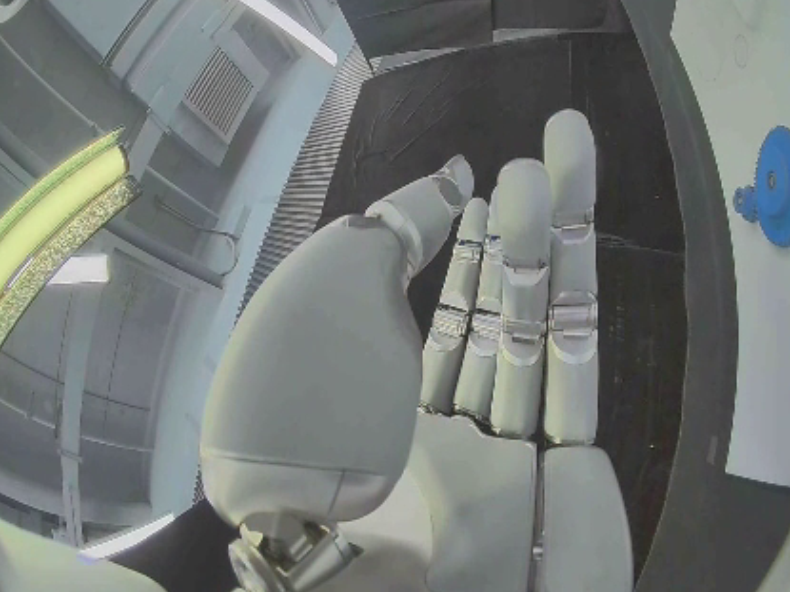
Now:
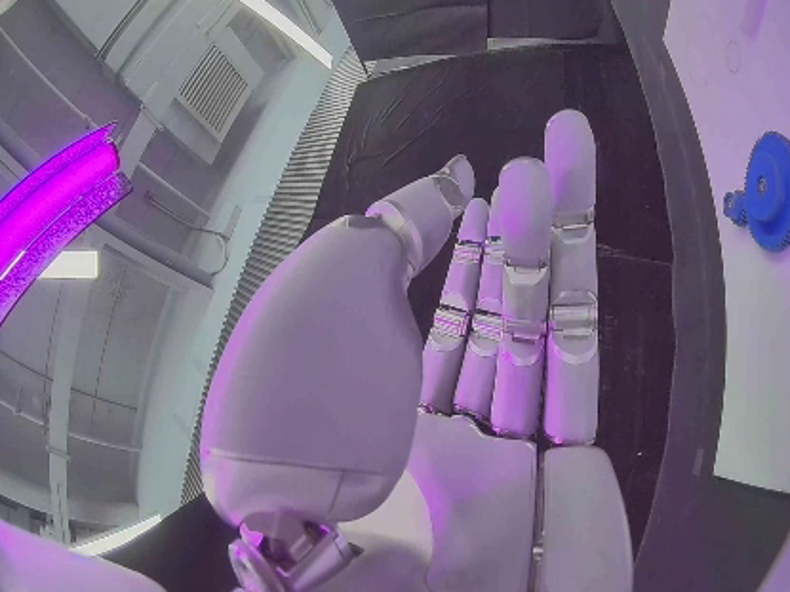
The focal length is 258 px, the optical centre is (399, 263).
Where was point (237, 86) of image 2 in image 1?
[242, 88]
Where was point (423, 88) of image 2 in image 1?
[429, 83]
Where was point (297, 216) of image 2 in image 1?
[305, 214]
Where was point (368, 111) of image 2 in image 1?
[374, 108]
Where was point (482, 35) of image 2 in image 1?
[487, 27]
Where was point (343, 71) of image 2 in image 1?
[348, 69]
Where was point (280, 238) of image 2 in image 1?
[289, 237]
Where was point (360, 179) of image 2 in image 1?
[368, 176]
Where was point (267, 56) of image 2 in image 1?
[272, 56]
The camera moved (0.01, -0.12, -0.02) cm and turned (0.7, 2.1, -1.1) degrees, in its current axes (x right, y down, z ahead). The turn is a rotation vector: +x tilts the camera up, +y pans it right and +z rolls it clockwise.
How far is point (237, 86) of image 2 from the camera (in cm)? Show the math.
Same point in image 1: (242, 88)
Lens distortion: too large to triangulate
Depth ≈ 145.6 cm
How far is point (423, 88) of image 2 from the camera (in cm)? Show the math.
Same point in image 1: (429, 83)
Lens distortion: too large to triangulate
Depth ≈ 105.5 cm
